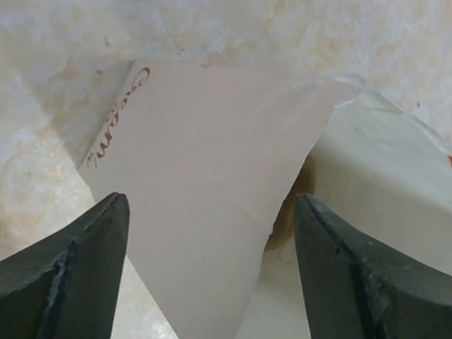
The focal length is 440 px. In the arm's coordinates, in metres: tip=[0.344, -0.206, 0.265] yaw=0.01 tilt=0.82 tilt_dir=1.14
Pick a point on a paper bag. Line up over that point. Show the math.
Paper bag: pixel (210, 193)
Spot straight below the gripper: (97, 136)
Error right in the picture ≈ 0.013 m
Error up in the picture ≈ -0.003 m
Picture right, in the arm's axes = (cos(yaw), sin(yaw)) = (cos(0.01), sin(0.01)) = (1.000, 0.010)
Picture up, in the arm's axes = (-sin(yaw), cos(yaw)) = (-0.010, 1.000)
Move = error right × picture right + error up × picture up = 0.013 × (1.000, 0.010) + (-0.003) × (-0.010, 1.000) = (0.013, -0.003) m
Goal = tip + move = (0.344, -0.206) + (0.013, -0.003) = (0.357, -0.209) m
Length of the move = √(0.013² + (-0.003)²) = 0.013 m
Already lined up (within 0.02 m)? 0.013 < 0.02, so yes
